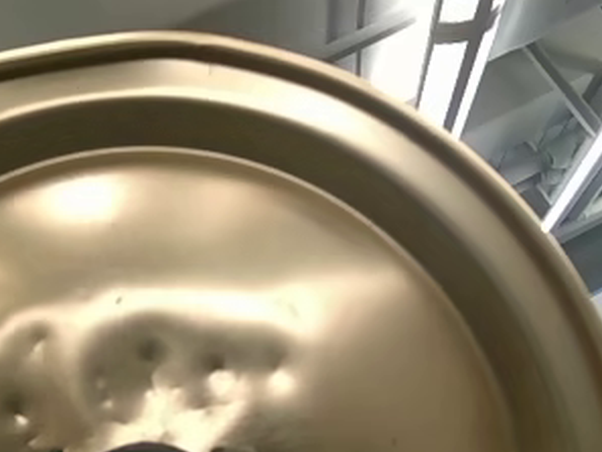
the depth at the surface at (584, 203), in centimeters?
393 centimeters
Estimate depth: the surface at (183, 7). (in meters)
1.76 meters
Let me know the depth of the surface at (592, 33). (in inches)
124 inches
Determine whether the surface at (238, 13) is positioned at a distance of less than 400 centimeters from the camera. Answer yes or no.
Yes
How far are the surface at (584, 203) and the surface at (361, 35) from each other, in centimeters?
227 centimeters
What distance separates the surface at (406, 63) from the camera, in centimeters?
219 centimeters
